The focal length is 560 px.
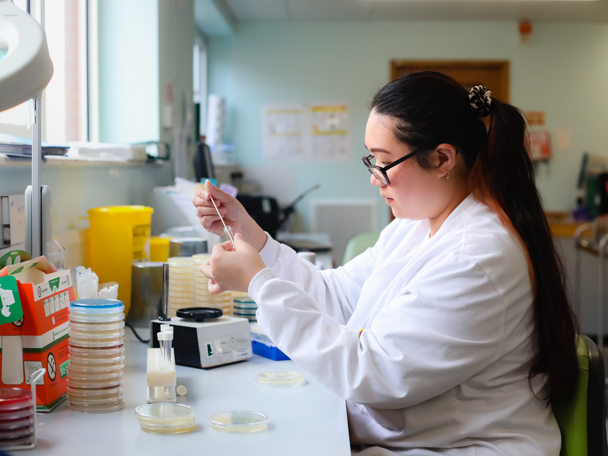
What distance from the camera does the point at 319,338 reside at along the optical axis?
96cm

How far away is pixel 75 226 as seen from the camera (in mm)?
1702

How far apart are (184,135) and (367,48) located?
2.09m

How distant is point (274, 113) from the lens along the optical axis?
4716 mm

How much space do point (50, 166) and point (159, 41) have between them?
1.26 metres

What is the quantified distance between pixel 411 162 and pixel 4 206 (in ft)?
3.00

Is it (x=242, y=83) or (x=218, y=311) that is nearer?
(x=218, y=311)

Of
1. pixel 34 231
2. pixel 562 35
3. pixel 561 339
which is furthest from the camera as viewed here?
pixel 562 35

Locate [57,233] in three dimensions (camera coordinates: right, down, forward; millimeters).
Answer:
(-685, 15, 1570)

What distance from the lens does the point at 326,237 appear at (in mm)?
3658

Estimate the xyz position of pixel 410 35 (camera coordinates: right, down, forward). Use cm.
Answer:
(88, -158, 462)

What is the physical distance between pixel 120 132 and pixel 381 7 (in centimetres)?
247

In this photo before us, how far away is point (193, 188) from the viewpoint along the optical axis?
2.40m

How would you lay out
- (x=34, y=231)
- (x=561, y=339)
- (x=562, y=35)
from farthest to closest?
(x=562, y=35) → (x=34, y=231) → (x=561, y=339)

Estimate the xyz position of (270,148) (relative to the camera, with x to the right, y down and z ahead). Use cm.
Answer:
(-28, -67, 474)

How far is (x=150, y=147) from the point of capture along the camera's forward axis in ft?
8.69

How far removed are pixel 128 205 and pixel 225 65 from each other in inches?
107

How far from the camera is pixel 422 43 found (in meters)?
4.63

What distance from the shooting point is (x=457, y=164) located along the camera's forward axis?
115 centimetres

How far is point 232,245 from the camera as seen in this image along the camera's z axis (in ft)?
3.69

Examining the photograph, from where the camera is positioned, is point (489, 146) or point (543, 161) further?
point (543, 161)

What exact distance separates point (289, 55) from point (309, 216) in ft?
4.44

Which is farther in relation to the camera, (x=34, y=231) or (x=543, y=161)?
(x=543, y=161)
